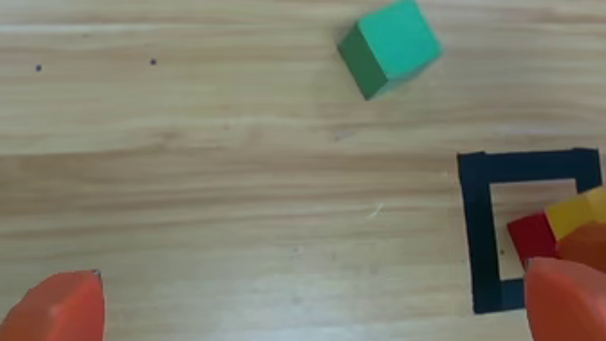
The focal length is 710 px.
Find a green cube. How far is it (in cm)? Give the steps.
Pixel: (392, 42)
Endpoints: (348, 68), (427, 25)
Apparent size = sqrt((427 - 348)^2 + (68 - 25)^2) = 90 px
True size ≈ 5.4 cm
Distance = focal length * true size / apparent size = 710 * 5.4 / 90 = 42.6 cm
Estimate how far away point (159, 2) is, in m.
0.433
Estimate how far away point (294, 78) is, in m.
0.443
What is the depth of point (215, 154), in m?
0.429
